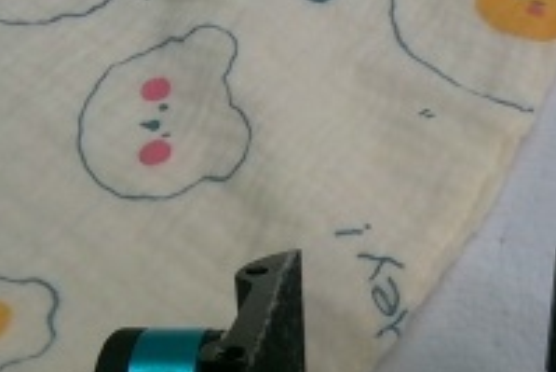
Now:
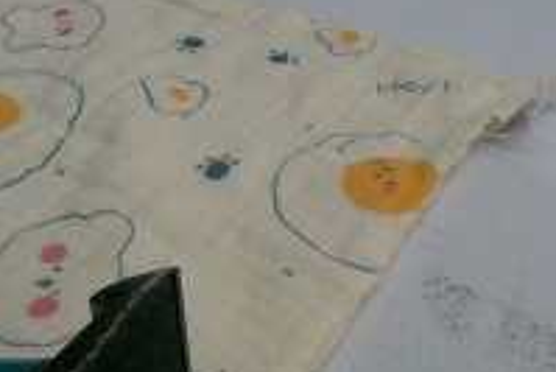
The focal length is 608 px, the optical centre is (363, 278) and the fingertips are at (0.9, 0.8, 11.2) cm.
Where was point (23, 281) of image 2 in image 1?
[127, 122]
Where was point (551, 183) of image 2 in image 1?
out of view
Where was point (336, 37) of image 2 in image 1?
out of view
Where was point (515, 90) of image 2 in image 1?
out of view
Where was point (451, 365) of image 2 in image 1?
out of view
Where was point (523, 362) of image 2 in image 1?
out of view
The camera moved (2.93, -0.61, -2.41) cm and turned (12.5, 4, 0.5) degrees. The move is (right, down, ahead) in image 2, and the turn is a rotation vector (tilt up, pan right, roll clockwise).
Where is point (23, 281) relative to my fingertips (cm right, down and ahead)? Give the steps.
Match in image 1: (127, 122)
Lens distortion: small
Corrected for the turn = (127, 122) rotated by (-12.5, -4, -0.5) degrees = (84, 258)
Shift in x = 84 - 23 = 61 px
Pixels from centre = 84 - 363 = -279 px
Depth = (focal length × move right - pixels from centre × move ahead) / shift = (608 × 2.93 - (-279) × (-2.41)) / 61 = (1781.44 - 672.39) / 61 = 1109.05 / 61 = 18.2 cm
Right of the camera = (x - centre x) × depth / focal length = (23 - 363) × 18.2 / 608 = -10.2 cm
Down from the camera = (y - centre y) × depth / focal length = (281 - 278) × 18.2 / 608 = 0.1 cm
From the fingertips = (right, down, depth) - fingertips = (-10.2, 0.1, 18.2) - (0.9, 0.8, 11.2) = (-11.1, -0.7, 7.0) cm
Between the fingers? no
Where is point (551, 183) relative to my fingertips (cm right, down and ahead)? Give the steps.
Match in image 1: out of view, so can't triangulate
Depth ≈ 23.3 cm
Right of the camera = (x - centre x) × depth / focal length = (551 - 363) × 23.3 / 608 = 7.2 cm
Down from the camera = (y - centre y) × depth / focal length = (183 - 278) × 23.3 / 608 = -3.6 cm
From the fingertips = (right, down, depth) - fingertips = (7.2, -3.6, 23.3) - (0.9, 0.8, 11.2) = (6.3, -4.4, 12.1) cm
Between the fingers? no
